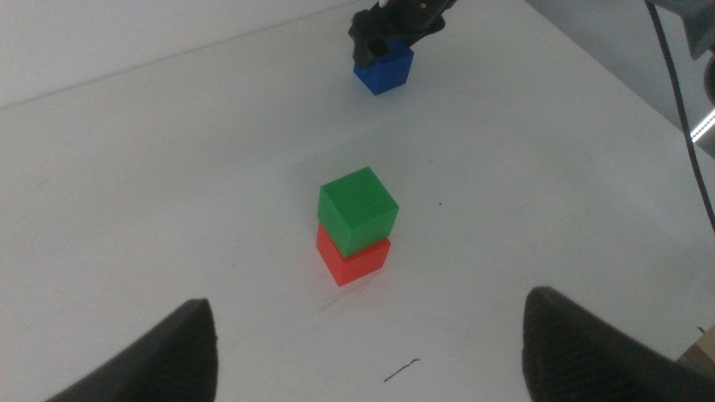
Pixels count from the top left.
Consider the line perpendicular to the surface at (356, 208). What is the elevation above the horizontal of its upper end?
85 degrees
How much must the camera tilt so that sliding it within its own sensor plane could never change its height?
35 degrees
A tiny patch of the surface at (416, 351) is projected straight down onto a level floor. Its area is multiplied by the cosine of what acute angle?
0 degrees
